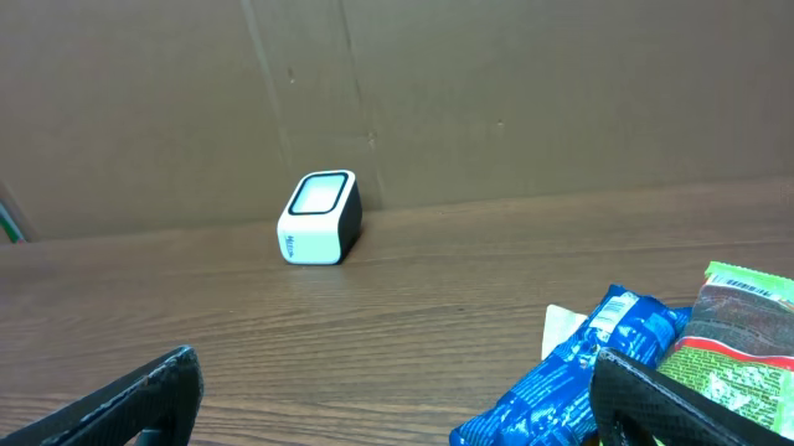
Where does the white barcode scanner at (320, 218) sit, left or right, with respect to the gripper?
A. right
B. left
B. left
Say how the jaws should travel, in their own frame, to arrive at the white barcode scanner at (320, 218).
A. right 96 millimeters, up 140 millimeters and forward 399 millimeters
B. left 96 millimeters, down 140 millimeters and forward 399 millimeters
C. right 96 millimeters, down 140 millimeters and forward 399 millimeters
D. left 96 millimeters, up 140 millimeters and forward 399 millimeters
B. left 96 millimeters, down 140 millimeters and forward 399 millimeters
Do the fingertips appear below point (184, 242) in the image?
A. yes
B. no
A. yes
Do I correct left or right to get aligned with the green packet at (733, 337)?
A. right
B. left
A. right
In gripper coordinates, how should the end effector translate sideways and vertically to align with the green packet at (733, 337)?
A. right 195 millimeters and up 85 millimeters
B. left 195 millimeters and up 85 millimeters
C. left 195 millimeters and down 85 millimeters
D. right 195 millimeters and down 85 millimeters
D. right 195 millimeters and down 85 millimeters
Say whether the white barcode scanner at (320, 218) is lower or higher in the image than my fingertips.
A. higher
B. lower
A. higher
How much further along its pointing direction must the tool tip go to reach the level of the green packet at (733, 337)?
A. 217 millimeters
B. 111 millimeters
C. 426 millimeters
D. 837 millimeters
B. 111 millimeters
